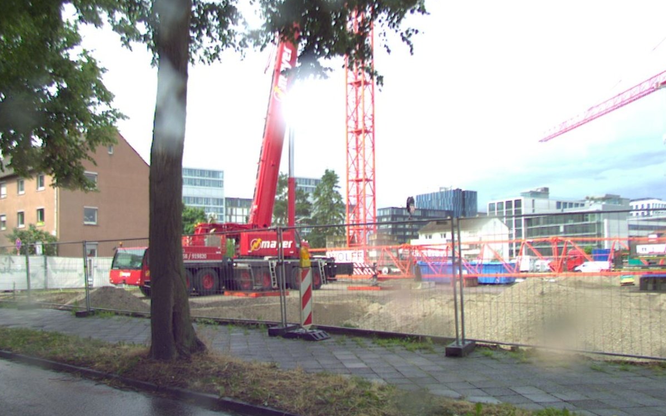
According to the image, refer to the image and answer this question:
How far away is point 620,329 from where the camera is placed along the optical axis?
62.6 ft

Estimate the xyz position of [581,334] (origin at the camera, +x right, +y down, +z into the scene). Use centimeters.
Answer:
(769, 388, 1828)

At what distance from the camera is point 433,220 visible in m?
8.75

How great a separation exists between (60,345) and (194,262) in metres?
18.0

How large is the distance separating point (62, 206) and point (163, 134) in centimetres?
3817

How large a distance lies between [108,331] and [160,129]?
612cm

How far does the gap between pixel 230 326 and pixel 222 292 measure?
77 centimetres

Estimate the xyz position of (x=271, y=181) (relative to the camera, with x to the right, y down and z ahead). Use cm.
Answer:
(-383, -158, 3418)

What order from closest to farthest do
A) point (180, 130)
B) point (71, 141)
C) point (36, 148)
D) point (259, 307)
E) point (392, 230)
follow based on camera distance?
point (180, 130) → point (392, 230) → point (71, 141) → point (36, 148) → point (259, 307)

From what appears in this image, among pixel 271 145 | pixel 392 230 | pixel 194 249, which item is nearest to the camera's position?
pixel 392 230

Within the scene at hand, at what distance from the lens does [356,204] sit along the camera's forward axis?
54.4 meters

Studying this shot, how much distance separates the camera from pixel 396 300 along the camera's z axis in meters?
28.8

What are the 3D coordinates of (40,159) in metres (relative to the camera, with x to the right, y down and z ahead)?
(-10.54, -1.73, 19.02)

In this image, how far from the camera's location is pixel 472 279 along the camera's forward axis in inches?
1526

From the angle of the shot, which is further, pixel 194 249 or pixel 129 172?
pixel 129 172

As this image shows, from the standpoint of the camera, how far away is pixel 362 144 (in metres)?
52.4

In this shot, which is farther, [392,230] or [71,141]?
[71,141]

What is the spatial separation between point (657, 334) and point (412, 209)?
1967 cm

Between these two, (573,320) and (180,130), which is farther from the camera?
(573,320)

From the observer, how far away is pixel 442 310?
2322 cm

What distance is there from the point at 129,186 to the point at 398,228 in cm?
4116

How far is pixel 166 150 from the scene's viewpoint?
23.3ft

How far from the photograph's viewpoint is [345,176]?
174ft
